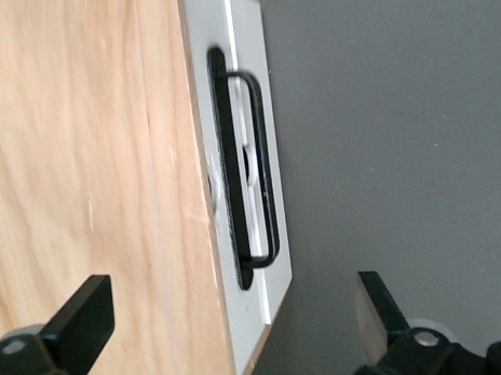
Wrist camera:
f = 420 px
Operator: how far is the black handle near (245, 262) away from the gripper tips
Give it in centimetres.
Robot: 18.8 centimetres
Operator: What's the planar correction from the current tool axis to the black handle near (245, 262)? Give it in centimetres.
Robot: 0.4 centimetres to the left / 5.4 centimetres down
